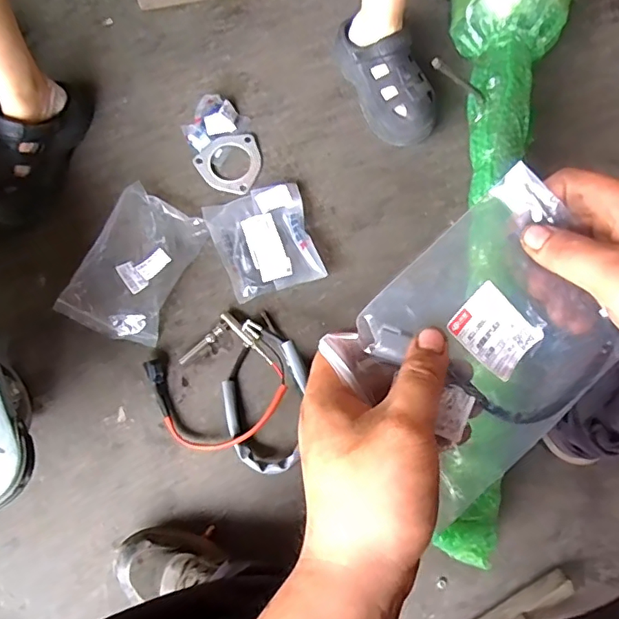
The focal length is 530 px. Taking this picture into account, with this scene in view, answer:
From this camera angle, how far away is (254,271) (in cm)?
81.1

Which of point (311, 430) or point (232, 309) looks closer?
point (311, 430)

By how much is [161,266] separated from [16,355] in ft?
0.817

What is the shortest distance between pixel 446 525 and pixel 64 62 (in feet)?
3.156

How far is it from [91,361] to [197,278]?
0.197 m

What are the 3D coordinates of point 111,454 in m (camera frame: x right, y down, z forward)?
(-0.276, 0.203, 0.749)

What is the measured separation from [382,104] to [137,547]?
730 millimetres

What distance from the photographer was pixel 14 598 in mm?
695

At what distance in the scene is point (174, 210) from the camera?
851 millimetres

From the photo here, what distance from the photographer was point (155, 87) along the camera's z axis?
0.934m

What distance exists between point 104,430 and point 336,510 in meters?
0.594

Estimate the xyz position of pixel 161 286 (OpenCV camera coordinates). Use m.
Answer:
(-0.218, -0.034, 0.789)

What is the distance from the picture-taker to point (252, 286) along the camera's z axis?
80.4 cm

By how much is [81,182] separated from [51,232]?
97 millimetres

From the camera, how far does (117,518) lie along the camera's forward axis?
0.720 meters

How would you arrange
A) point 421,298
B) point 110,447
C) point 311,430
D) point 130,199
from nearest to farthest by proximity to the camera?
point 311,430 < point 421,298 < point 110,447 < point 130,199

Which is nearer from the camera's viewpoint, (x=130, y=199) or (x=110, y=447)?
(x=110, y=447)

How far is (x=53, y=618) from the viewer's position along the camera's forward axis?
0.682 m

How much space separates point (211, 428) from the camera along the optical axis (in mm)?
761

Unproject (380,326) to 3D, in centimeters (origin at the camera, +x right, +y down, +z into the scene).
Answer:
(4.2, 1.0, 31.1)

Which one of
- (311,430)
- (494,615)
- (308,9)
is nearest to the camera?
(311,430)

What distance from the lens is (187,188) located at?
34.34 inches
